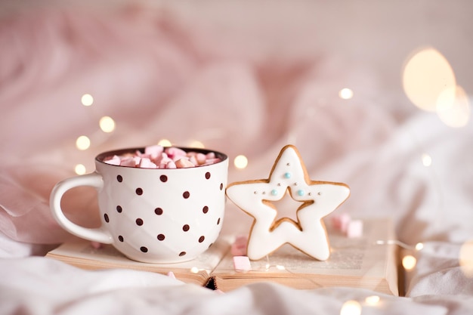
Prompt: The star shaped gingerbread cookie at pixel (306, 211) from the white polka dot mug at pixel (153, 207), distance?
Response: ~114 mm.

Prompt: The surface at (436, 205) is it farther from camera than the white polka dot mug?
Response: Yes.

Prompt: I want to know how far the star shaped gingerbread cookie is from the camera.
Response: ~615 mm.

